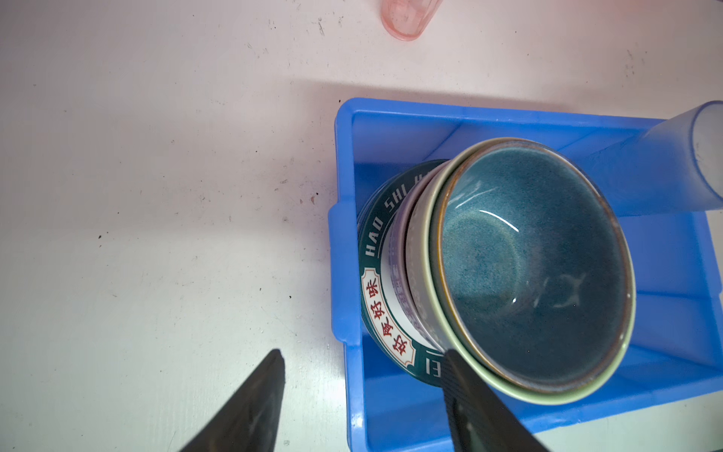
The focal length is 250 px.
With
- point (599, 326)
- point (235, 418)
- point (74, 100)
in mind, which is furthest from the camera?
point (74, 100)

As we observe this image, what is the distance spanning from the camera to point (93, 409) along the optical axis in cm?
21.4

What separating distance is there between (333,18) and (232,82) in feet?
0.475

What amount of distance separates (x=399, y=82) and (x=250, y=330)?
1.024ft

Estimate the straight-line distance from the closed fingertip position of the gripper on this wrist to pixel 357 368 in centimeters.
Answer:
8.5

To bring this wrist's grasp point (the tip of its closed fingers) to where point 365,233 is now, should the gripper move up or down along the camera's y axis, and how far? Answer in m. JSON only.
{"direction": "up", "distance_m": 0.041}

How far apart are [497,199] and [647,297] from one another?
249 millimetres

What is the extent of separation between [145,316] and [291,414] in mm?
159

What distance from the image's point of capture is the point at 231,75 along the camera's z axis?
27.5 cm

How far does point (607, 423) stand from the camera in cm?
30.9

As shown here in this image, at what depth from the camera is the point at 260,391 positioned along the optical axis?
7.4 centimetres

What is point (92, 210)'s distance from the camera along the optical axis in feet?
0.763

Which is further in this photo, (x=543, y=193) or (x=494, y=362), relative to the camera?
(x=543, y=193)

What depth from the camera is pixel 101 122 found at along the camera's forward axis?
0.800ft

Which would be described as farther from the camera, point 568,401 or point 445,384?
point 568,401

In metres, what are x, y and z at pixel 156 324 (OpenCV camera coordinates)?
(-0.190, 0.088, 0.230)

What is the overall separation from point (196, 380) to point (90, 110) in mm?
261

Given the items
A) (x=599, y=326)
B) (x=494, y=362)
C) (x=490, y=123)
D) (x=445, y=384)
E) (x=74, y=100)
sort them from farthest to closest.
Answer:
1. (x=74, y=100)
2. (x=490, y=123)
3. (x=599, y=326)
4. (x=494, y=362)
5. (x=445, y=384)

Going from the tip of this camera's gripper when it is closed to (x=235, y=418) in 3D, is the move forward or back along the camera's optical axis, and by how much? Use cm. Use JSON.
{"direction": "back", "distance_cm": 3.1}

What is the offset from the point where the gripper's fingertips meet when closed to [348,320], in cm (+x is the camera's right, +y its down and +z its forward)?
(-1.0, 1.1, 7.6)

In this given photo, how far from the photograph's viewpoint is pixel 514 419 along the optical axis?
0.208ft

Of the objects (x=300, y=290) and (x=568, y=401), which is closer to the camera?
(x=568, y=401)

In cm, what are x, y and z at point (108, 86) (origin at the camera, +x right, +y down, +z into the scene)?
(-25.3, -12.5, 24.9)

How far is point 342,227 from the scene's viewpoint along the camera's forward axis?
0.179 metres

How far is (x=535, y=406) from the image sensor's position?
19.7cm

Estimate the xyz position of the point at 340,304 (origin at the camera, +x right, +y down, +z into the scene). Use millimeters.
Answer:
(-15, 53, 171)

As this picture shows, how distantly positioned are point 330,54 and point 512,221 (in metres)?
0.265
